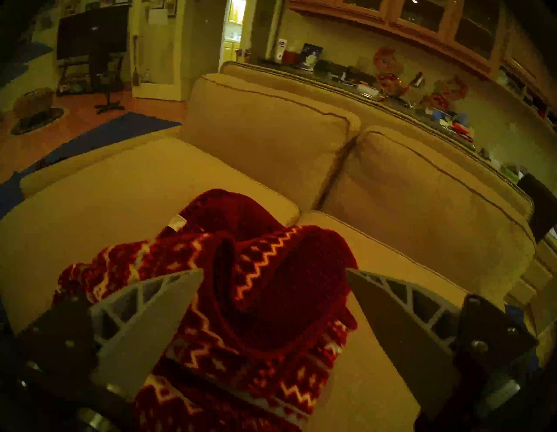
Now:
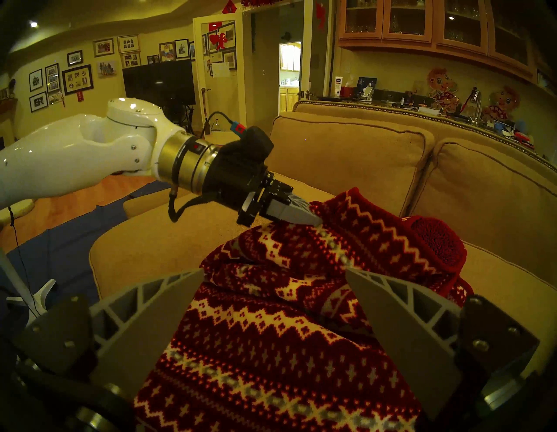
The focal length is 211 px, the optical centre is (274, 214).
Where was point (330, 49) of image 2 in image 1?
[279, 9]
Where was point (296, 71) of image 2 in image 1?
[243, 27]
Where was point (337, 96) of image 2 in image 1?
[278, 60]
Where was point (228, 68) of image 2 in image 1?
[166, 15]
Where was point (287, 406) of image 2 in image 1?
out of view
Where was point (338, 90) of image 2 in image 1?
[281, 54]
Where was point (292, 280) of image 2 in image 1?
hidden
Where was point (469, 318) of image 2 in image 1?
on the gripper
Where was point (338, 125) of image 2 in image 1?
[263, 97]
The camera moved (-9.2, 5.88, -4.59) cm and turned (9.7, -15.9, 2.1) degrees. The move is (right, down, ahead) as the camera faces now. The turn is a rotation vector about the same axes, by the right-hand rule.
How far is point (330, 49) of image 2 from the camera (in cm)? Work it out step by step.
Match in image 1: (279, 9)
Lens distortion: too large to triangulate
Depth by eye ≈ 202.3 cm
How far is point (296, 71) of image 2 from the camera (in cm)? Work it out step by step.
Match in image 1: (243, 27)
Lens distortion: too large to triangulate
Depth by eye ≈ 405.4 cm
